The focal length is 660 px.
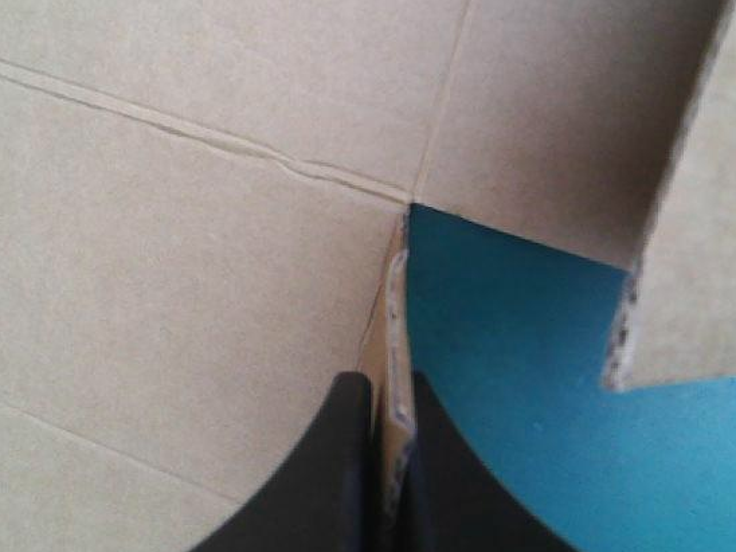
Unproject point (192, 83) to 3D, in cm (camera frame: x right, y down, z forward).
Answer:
(-4.4, -4.8, 16.5)

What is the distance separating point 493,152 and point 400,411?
0.075 m

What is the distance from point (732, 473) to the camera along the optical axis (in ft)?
0.521

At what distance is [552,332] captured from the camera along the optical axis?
6.30 inches

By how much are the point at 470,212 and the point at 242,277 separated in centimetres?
6.2

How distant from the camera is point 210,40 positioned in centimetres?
16.2

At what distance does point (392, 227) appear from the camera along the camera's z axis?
0.162 meters

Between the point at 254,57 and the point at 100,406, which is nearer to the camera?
the point at 254,57

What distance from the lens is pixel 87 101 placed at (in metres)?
0.174

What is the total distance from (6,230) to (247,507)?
0.486ft

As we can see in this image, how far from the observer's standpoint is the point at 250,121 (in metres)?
0.164

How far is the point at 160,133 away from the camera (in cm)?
17.1

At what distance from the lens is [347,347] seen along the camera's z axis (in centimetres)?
17.3

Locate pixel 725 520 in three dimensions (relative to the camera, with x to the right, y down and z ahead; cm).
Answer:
(8.6, 5.8, 16.2)

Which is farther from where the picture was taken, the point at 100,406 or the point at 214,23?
the point at 100,406

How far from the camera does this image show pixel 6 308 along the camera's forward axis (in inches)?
7.73

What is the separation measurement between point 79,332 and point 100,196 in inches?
1.60

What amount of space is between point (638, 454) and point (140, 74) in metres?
0.155

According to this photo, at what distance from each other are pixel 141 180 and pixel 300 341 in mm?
60

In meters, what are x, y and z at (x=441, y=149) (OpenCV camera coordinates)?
(0.017, -0.030, 0.154)

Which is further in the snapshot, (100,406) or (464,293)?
(100,406)
